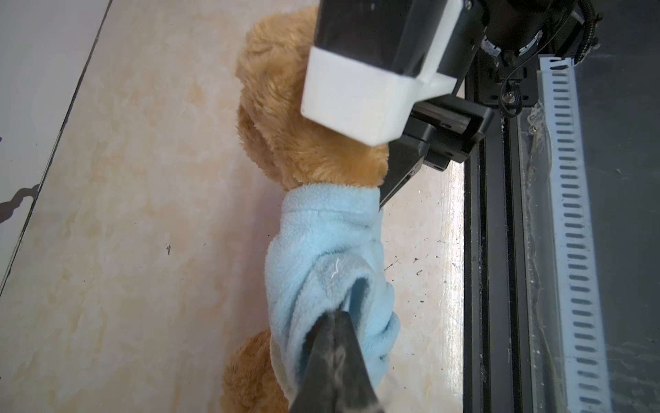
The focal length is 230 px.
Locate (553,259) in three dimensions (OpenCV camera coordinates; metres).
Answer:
(0.249, 0.067, 0.261)

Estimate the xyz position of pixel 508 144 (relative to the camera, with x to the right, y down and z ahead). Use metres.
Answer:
(0.227, -0.063, 0.299)

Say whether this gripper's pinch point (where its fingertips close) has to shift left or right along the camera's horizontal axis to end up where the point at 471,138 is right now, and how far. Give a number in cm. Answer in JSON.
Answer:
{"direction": "right", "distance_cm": 8.1}

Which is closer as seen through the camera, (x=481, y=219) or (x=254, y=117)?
(x=254, y=117)

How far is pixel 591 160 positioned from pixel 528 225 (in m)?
0.108

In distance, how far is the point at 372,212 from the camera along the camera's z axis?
12.5 cm

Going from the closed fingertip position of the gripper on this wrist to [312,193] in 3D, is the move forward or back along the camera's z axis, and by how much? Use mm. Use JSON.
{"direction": "forward", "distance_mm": 18}

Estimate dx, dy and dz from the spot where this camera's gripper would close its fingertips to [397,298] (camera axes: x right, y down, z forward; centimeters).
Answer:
(7.8, 6.5, 18.7)

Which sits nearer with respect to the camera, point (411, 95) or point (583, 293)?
point (411, 95)

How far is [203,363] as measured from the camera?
0.301 m

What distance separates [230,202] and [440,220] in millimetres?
296

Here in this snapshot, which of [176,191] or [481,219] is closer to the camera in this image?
[481,219]

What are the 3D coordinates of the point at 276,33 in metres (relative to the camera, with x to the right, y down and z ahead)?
(-0.024, -0.063, 0.095)

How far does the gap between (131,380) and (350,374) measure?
418mm

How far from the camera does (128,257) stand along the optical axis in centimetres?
35.4

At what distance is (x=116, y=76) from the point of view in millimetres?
444

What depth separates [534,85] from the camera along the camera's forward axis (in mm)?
298

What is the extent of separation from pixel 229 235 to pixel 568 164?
0.449 m

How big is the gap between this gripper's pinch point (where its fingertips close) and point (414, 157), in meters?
0.093

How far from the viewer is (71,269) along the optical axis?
1.199 feet

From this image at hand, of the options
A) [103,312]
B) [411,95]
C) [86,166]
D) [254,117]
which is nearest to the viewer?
[411,95]

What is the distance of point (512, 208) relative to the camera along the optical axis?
11.13 inches

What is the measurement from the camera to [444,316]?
0.885 ft

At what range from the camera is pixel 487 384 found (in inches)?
9.80

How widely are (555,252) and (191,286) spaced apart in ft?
1.520

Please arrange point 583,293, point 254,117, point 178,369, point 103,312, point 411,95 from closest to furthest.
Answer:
point 411,95 → point 254,117 → point 583,293 → point 178,369 → point 103,312

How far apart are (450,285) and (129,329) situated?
0.441 meters
